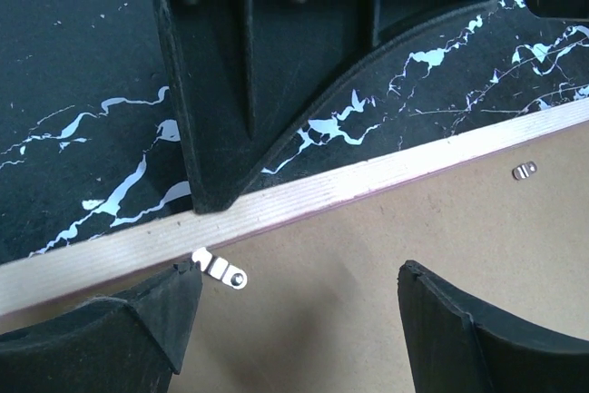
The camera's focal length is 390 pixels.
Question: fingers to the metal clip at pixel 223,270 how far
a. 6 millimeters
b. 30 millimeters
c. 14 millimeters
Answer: b

